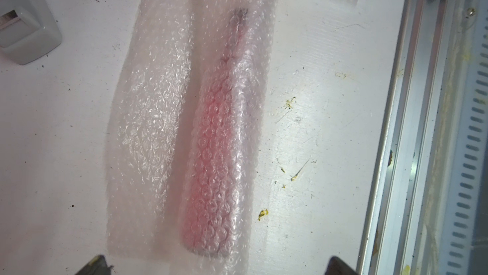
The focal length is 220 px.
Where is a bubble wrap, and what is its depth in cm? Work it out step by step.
Pixel: (156, 70)
Opposite edges: (112, 105), (179, 114)
Size in the image = sqrt((179 - 112)^2 + (114 - 105)^2) = 68 px
Real size ≈ 7.0 cm
Depth = focal length * real size / size in the image = 220 * 7.0 / 68 = 22.6 cm
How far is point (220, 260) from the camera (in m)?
0.17
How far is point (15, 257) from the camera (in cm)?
21.8
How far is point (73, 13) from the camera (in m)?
0.23
